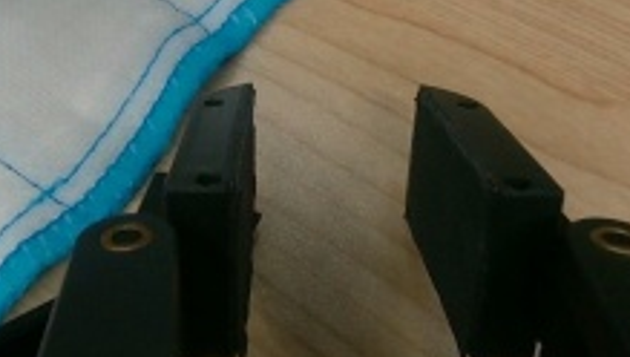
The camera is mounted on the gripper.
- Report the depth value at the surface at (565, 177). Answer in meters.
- about 0.122 meters
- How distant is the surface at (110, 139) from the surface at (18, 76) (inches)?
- about 1.0 inches
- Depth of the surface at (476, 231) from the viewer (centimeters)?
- about 7.3 centimeters
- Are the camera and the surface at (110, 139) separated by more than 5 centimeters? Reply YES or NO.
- YES
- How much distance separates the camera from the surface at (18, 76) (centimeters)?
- about 12.2 centimeters
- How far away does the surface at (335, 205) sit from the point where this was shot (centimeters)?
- about 11.6 centimeters
